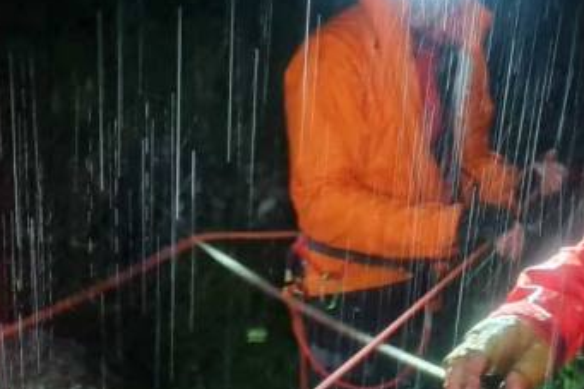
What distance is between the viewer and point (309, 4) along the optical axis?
9741mm

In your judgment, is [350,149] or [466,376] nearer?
[466,376]

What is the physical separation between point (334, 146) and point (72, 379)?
4897 mm

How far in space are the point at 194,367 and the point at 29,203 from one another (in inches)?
139

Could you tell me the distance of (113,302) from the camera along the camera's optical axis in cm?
940

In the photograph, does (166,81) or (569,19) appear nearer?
(569,19)

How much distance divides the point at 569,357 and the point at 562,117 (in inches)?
279

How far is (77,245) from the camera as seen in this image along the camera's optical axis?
10.4 m

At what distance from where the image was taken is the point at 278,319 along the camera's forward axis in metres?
9.06

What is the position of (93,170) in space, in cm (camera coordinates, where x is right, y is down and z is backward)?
(-264, -34, -1044)

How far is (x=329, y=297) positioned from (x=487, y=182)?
1516mm

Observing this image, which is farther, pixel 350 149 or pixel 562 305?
pixel 350 149

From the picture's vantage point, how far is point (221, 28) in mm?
10007

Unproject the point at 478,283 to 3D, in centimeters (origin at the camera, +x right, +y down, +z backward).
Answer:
(192, 92, -743)

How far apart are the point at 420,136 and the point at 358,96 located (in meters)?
0.59

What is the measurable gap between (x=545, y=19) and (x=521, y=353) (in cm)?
741

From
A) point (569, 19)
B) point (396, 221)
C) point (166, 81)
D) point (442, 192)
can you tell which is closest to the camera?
point (396, 221)

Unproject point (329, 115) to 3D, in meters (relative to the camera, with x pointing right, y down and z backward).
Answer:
(0.22, -0.45, -4.19)

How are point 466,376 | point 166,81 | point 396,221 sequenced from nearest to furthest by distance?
point 466,376
point 396,221
point 166,81

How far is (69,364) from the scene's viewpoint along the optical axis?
8100 millimetres

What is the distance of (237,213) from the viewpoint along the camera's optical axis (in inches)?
409

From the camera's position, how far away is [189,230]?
10479 mm

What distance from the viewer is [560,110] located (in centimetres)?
895
